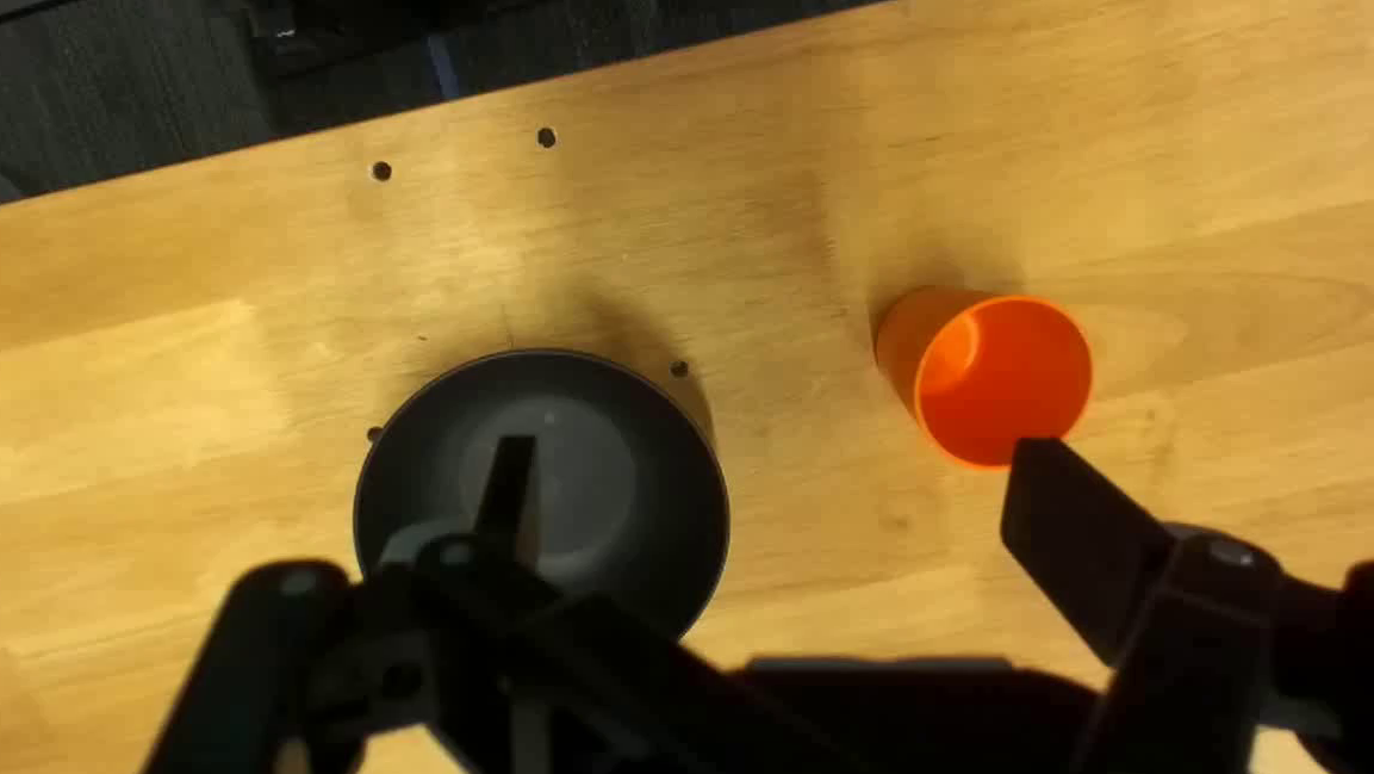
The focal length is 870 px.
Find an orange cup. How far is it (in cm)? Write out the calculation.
Location: (984, 360)
Endpoints: (913, 414), (1062, 311)
Span in the image = √((1062 − 913)² + (414 − 311)²) = 181 px
Real span ≈ 8.7 cm
Distance = focal length × real span / span in the image = 870 × 8.7 / 181 = 41.8 cm
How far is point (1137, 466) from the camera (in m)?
0.467
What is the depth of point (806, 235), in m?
0.431
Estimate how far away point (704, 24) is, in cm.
115.2
